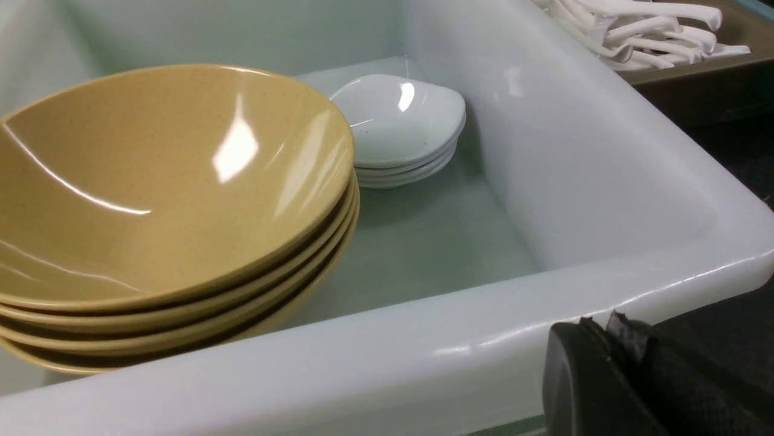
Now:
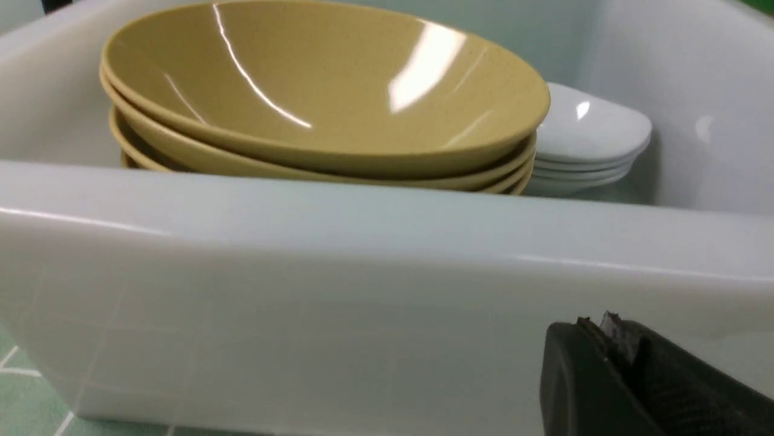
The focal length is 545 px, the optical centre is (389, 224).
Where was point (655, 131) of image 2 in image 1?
[468, 103]
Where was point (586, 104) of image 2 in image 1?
[408, 89]
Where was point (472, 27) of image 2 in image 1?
[289, 21]
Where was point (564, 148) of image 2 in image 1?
[398, 139]
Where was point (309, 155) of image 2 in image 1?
[142, 308]
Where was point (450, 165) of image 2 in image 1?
[273, 263]
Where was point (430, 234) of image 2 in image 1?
[248, 396]
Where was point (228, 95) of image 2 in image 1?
[58, 206]
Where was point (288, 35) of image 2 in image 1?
[98, 124]
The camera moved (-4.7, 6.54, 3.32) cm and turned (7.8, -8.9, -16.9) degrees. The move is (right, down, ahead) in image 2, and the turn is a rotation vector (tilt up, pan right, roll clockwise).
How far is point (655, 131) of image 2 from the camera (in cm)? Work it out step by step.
Match in image 1: (468, 103)
Lens distortion: small
With the camera's turn undone = (468, 103) rotated by (-7.8, 8.9, 16.9) degrees = (576, 216)
Parallax in y = 216 - 131 = 85 px
Pixels from centre = 216 - 224 = -8 px
Depth = (focal length * move down - pixels from centre * move ahead) / parallax = (545 * 6.54 - (-8) * 3.32) / 85 = (3564.3 - (-26.56)) / 85 = 3590.86 / 85 = 42.2 cm
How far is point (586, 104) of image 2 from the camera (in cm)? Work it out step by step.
Match in image 1: (408, 89)
Lens distortion: small
With the camera's turn undone = (408, 89) rotated by (-7.8, 8.9, 16.9) degrees = (519, 186)
Parallax in y = 186 - 104 = 82 px
Pixels from centre = 186 - 224 = -38 px
Depth = (focal length * move down - pixels from centre * move ahead) / parallax = (545 * 6.54 - (-38) * 3.32) / 82 = (3564.3 - (-126.16)) / 82 = 3690.46 / 82 = 45.0 cm
